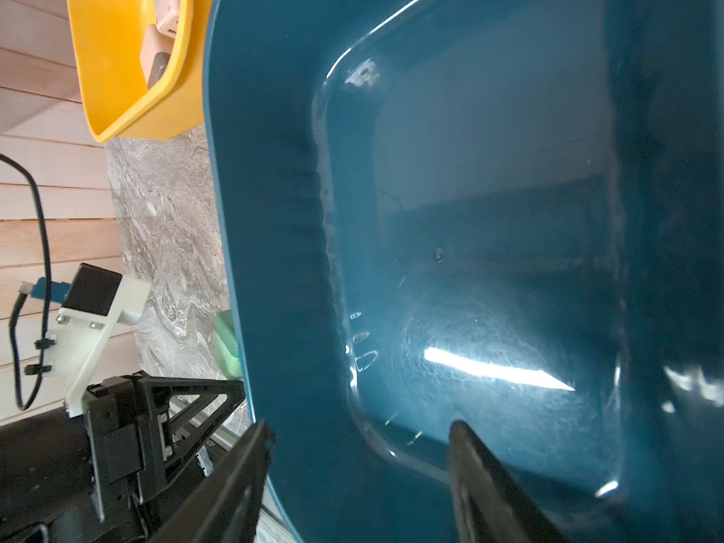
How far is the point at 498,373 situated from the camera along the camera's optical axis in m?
0.14

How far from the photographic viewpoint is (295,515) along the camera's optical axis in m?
0.15

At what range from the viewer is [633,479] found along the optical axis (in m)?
0.11

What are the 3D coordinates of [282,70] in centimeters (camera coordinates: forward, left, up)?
(15.6, 4.1, 9.7)

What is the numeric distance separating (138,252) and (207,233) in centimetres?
23.7

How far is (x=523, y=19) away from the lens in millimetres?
112

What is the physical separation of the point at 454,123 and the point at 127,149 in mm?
487

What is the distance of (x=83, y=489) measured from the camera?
18.0 cm

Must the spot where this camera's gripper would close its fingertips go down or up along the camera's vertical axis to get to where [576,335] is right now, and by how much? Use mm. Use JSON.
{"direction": "up", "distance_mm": 27}

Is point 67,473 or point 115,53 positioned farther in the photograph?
point 115,53

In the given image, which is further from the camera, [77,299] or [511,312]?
[77,299]

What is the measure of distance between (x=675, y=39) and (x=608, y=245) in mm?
59

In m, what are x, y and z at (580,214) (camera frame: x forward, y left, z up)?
(0.111, -0.080, 0.020)

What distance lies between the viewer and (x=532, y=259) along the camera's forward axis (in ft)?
0.40

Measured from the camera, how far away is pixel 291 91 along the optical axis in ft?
0.54

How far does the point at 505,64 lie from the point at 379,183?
7.2 centimetres

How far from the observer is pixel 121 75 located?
30.4cm

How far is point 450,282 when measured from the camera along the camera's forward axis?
147mm

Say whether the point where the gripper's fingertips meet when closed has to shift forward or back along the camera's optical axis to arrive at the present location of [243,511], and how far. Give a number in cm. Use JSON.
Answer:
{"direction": "back", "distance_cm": 2.8}

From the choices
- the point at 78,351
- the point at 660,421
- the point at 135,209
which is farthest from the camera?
the point at 135,209

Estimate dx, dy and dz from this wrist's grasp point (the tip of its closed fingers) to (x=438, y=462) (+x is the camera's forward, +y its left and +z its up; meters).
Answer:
(0.067, -0.040, -0.045)

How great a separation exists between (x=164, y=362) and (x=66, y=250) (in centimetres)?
25.3

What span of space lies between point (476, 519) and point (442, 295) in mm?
86

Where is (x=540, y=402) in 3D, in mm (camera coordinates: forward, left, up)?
(130, -76, -52)

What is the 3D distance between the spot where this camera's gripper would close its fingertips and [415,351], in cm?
7.6

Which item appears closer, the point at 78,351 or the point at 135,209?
the point at 78,351

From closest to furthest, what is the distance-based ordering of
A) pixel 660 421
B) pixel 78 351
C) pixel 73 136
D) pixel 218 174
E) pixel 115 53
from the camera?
pixel 660 421 < pixel 218 174 < pixel 78 351 < pixel 115 53 < pixel 73 136
